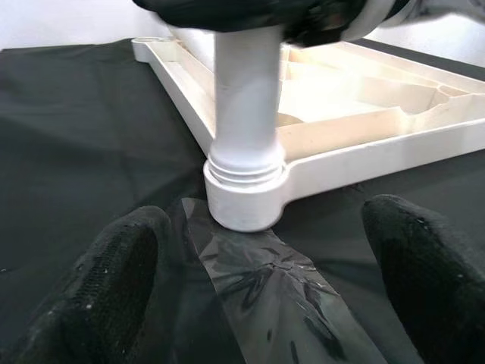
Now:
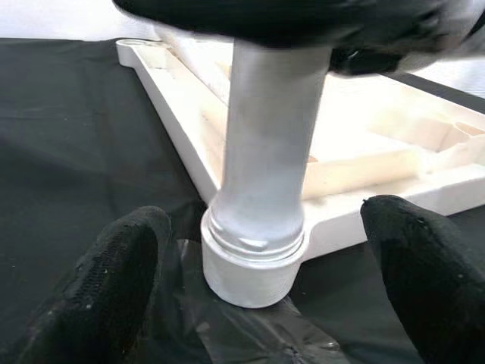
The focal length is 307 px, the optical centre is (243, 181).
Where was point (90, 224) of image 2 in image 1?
[110, 189]
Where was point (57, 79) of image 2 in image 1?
[75, 78]
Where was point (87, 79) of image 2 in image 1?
[101, 76]
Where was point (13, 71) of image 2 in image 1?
[36, 75]
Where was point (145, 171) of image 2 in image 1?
[155, 147]
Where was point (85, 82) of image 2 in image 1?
[99, 79]
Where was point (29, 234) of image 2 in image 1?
[62, 198]
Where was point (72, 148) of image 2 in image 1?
[91, 133]
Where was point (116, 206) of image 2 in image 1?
[131, 175]
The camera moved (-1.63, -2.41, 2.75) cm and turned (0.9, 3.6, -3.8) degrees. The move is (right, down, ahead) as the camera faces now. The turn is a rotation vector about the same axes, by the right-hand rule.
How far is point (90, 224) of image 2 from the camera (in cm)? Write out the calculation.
Same point in image 1: (110, 189)
Lens distortion: small
With the camera's turn undone = (110, 189) rotated by (-0.9, -3.6, 3.8) degrees = (86, 184)
Shift in y = 184 - 224 = -40 px
Pixels from centre = 184 - 181 = 3 px
Depth = (focal length × move down - pixels from centre × move ahead) / shift = (307 × (-2.41) - 3 × 2.75) / (-40) = (-739.87 - 8.25) / (-40) = -748.12 / (-40) = 18.7 cm
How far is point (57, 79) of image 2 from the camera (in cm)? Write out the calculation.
Same point in image 1: (75, 78)
Lens distortion: small
With the camera's turn undone = (75, 78) rotated by (-0.9, -3.6, 3.8) degrees = (57, 68)
Shift in y = 68 - 79 = -11 px
Pixels from centre = 68 - 181 = -113 px
Depth = (focal length × move down - pixels from centre × move ahead) / shift = (307 × (-2.41) - (-113) × 2.75) / (-11) = (-739.87 - (-310.75)) / (-11) = -429.12 / (-11) = 39.0 cm
